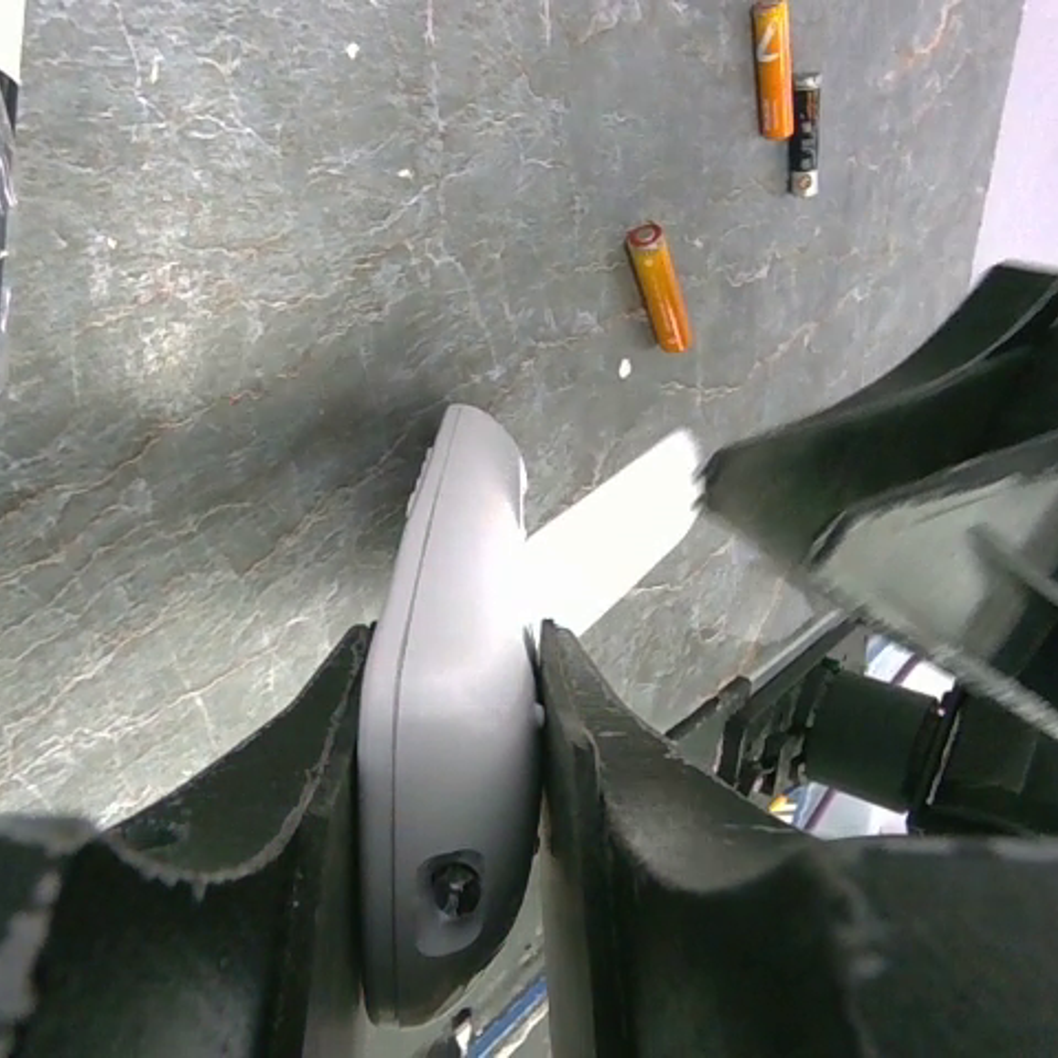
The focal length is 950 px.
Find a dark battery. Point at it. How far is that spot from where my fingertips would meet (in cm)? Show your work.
Where the fingertips would meet: pixel (458, 655), depth ≈ 14.9 cm
Dark battery: pixel (805, 144), depth ≈ 34.2 cm
Ahead = object depth - fingertip depth = 34.2 - 14.9 = 19.3 cm
Right of the fingertips ≈ 12.3 cm
Down from the fingertips ≈ -15.9 cm
Total distance = √(ahead² + right² + down²) = √(19.3² + 12.3² + (-15.9)²) = 27.9 cm
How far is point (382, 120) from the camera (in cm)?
18.8
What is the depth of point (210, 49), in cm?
15.4
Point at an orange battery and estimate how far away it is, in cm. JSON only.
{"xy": [649, 254], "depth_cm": 26.9}
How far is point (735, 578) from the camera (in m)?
0.404
